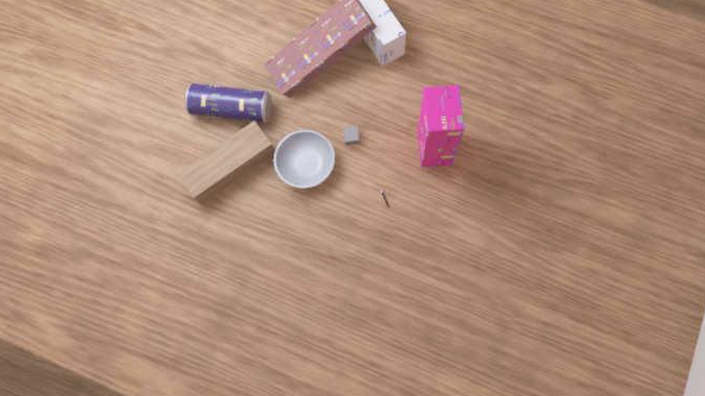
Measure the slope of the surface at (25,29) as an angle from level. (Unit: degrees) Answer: 0
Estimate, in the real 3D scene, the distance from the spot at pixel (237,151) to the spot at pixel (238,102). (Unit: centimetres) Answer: 8.3
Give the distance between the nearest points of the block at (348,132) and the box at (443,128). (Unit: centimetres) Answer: 9.8
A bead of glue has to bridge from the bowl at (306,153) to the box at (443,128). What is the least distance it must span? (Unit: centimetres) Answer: 14.0
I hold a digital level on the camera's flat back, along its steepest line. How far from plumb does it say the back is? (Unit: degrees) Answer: 75
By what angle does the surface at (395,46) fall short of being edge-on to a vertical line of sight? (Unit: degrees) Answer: 0
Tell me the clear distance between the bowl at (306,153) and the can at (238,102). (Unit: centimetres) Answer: 4.5
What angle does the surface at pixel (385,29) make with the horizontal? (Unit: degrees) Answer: 0
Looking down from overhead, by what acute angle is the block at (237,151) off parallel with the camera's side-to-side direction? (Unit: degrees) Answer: 37
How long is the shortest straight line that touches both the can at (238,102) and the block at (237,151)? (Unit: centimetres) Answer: 0.6
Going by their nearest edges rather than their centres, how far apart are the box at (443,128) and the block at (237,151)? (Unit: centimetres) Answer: 23.8
